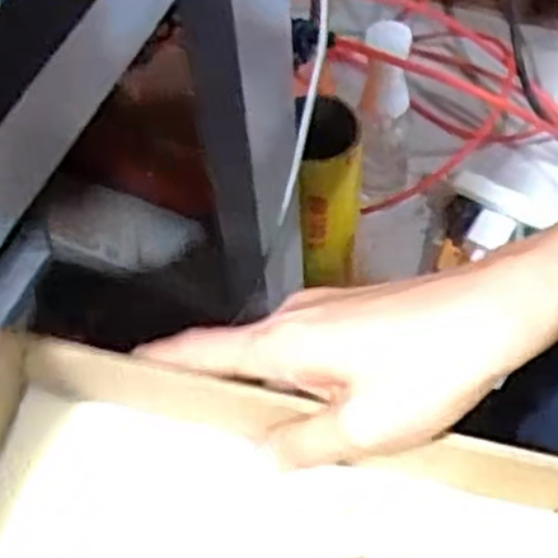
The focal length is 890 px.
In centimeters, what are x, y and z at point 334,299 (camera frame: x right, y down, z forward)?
(2.1, 0.7, 33.9)

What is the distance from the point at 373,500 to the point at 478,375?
0.110m

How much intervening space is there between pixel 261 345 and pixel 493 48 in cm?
87.3

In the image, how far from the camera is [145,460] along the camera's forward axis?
0.389 meters

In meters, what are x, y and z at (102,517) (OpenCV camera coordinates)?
(-0.074, 0.100, 0.381)

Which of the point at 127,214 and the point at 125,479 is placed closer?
the point at 125,479

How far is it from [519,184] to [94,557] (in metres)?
0.889

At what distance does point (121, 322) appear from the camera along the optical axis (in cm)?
96.9

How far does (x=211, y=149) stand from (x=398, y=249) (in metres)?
0.384

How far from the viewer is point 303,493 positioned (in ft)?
1.311

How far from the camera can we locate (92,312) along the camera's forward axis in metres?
0.953

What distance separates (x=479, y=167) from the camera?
1123 mm

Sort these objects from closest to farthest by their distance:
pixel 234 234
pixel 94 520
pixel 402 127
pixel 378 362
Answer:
pixel 378 362 < pixel 94 520 < pixel 234 234 < pixel 402 127

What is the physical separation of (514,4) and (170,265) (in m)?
0.641

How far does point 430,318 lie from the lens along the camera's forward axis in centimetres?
31.8

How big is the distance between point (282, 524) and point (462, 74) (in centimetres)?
92.6

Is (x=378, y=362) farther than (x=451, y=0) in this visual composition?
No

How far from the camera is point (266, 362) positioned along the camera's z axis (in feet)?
1.110

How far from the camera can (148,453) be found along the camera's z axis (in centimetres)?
38.9

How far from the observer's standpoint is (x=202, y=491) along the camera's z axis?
393mm

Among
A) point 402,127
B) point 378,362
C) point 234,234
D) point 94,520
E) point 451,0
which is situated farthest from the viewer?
point 451,0

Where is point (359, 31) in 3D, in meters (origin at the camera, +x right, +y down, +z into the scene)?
(0.113, -0.350, 1.231)
